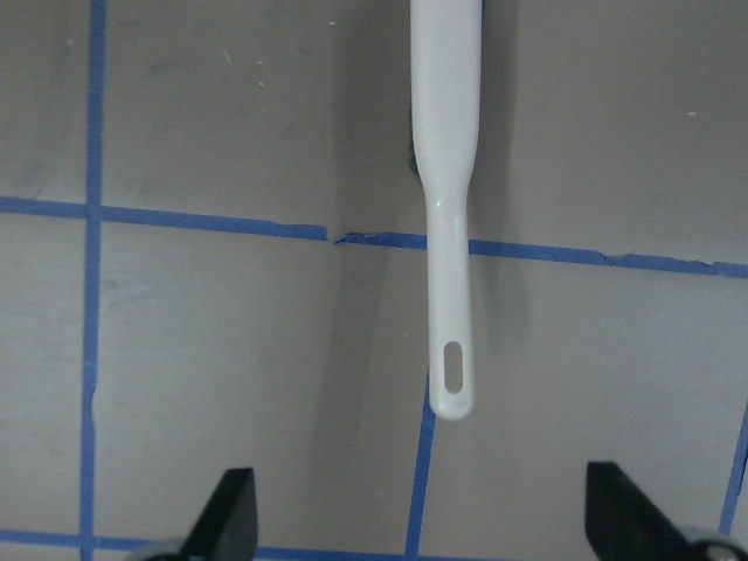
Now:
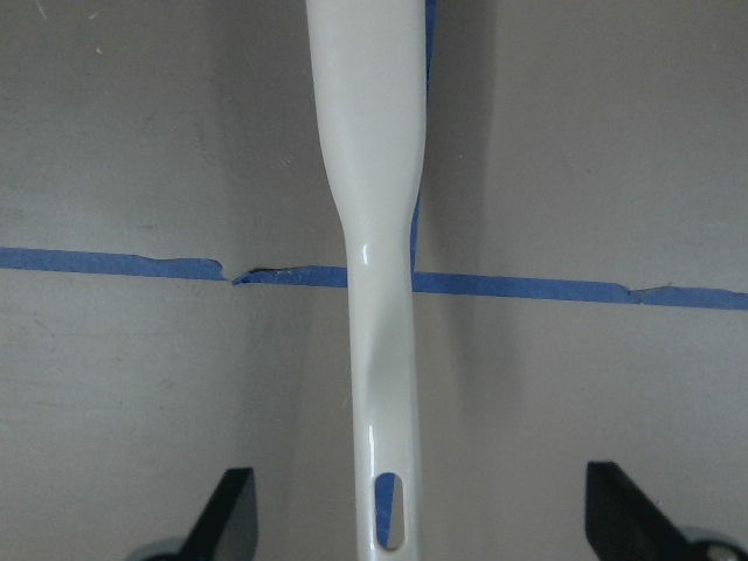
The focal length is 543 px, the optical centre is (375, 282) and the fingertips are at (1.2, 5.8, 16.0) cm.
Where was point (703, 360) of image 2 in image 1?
[658, 309]
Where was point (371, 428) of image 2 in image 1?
[442, 315]
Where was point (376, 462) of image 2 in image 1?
[446, 335]
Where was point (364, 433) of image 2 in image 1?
[438, 317]
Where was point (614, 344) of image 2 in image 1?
[595, 295]
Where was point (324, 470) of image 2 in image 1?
[388, 384]
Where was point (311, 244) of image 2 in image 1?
[389, 217]
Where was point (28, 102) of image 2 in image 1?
[210, 115]
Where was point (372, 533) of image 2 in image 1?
[442, 381]
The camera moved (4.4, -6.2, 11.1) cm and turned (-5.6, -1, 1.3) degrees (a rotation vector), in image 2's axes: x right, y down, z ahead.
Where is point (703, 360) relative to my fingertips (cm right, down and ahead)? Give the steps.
Same point in image 1: (658, 309)
Lens distortion: small
Without the rotation = (658, 309) rotated by (5.6, 1, -1.3) degrees = (670, 249)
Shift in y = 249 - 360 = -111 px
Pixels from centre = 249 - 282 = -33 px
Depth = (focal length × move down - pixels from centre × move ahead) / shift = (543 × (-6.2) - (-33) × 11.1) / (-111) = (-3366.6 - (-366.3)) / (-111) = -3000.3 / (-111) = 27.0 cm
Right of the camera = (x - centre x) × depth / focal length = (703 - 375) × 27.0 / 543 = 16.3 cm
Down from the camera = (y - centre y) × depth / focal length = (360 - 282) × 27.0 / 543 = 3.9 cm
Offset = (right, down, depth) - fingertips = (16.3, 3.9, 27.0) - (1.2, 5.8, 16.0) = (15.1, -1.9, 11.0) cm
Between the fingers? no
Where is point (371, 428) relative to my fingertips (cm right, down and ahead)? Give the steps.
Same point in image 1: (442, 315)
Lens distortion: small
Without the rotation = (442, 315) rotated by (5.6, 1, -1.3) degrees = (452, 260)
Shift in y = 260 - 428 = -168 px
Pixels from centre = 260 - 282 = -22 px
Depth = (focal length × move down - pixels from centre × move ahead) / shift = (543 × (-6.2) - (-22) × 11.1) / (-168) = (-3366.6 - (-244.2)) / (-168) = -3122.4 / (-168) = 18.6 cm
Right of the camera = (x - centre x) × depth / focal length = (371 - 375) × 18.6 / 543 = -0.1 cm
Down from the camera = (y - centre y) × depth / focal length = (428 - 282) × 18.6 / 543 = 5.0 cm
Offset = (right, down, depth) - fingertips = (-0.1, 5.0, 18.6) - (1.2, 5.8, 16.0) = (-1.3, -0.8, 2.6) cm
Between the fingers? no
